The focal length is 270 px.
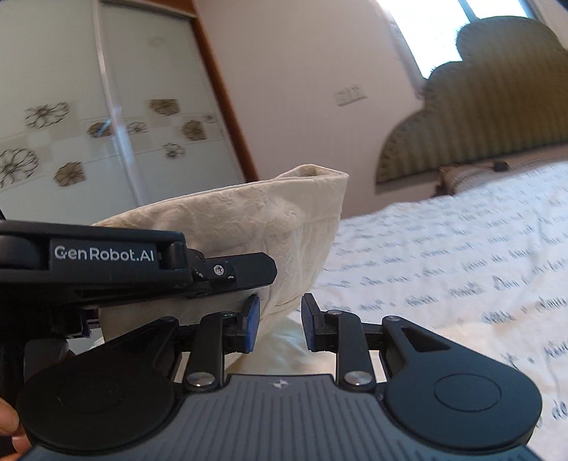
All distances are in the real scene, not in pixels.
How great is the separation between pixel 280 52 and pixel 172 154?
915 mm

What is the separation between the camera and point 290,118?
1.540m

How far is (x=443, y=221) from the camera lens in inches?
19.78

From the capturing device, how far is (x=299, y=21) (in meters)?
1.281

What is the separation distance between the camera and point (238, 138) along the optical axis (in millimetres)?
1698

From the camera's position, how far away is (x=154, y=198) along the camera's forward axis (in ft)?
3.673

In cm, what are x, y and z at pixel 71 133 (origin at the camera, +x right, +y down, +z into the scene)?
(-83.7, -39.4, 76.5)

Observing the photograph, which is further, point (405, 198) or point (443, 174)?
point (405, 198)

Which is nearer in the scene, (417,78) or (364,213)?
(417,78)

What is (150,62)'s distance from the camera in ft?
3.827

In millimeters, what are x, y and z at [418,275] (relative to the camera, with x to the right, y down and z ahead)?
(200, 66, 361)

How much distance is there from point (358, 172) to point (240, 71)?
1029 mm

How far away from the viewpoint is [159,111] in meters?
1.210

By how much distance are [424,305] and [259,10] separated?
190.7cm

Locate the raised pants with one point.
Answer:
(247,219)

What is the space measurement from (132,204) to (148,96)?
617 mm

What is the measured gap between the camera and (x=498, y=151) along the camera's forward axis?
101.8 centimetres

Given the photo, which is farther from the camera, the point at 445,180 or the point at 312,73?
the point at 312,73
